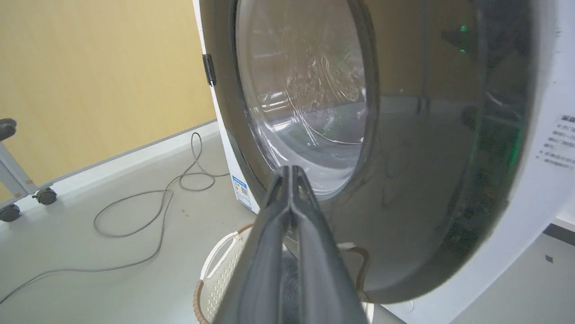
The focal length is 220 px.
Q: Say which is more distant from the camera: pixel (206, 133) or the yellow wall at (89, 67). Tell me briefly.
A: Looks like pixel (206, 133).
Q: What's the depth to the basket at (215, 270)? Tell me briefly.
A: Its depth is about 43.8 centimeters.
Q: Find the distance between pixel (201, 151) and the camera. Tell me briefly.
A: Looks like 108.9 centimeters.
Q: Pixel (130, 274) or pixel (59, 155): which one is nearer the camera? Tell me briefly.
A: Pixel (130, 274), I think.
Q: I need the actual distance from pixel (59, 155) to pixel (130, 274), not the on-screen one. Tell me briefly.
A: That's roughly 57.5 centimeters.
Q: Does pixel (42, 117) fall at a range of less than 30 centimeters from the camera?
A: no
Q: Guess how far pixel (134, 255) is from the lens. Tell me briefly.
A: Its depth is about 62.7 centimeters.
